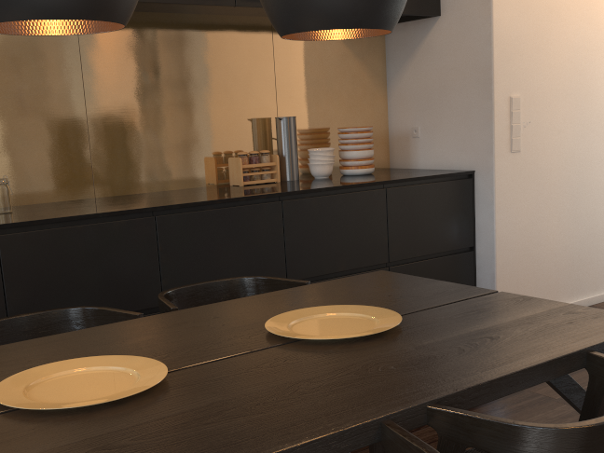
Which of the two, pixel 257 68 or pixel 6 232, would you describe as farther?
pixel 257 68

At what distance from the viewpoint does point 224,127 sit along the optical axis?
4.39m

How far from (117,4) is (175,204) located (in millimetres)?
1922

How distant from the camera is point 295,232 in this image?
385 cm

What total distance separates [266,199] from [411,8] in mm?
1451

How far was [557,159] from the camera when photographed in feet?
15.4

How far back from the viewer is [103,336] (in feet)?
7.15

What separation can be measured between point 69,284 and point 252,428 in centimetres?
198

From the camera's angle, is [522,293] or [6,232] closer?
[6,232]

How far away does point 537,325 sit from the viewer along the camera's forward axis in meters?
2.02

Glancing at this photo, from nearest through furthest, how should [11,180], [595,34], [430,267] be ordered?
[11,180]
[430,267]
[595,34]

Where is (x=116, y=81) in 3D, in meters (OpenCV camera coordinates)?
(-0.88, -0.69, 4.04)

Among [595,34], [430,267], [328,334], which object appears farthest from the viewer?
[595,34]

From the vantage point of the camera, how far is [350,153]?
4.57 metres

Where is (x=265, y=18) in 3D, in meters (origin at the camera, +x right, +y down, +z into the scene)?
(-0.19, -1.11, 4.49)

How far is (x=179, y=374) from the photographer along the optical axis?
1801 millimetres

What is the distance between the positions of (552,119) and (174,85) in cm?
209

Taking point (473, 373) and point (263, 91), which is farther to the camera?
point (263, 91)

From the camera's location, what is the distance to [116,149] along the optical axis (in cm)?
406

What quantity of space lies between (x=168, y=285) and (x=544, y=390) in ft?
5.53

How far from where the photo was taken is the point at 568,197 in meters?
4.77

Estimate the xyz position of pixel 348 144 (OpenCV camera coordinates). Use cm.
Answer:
(26, -45, 457)

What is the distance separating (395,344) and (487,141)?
269 centimetres
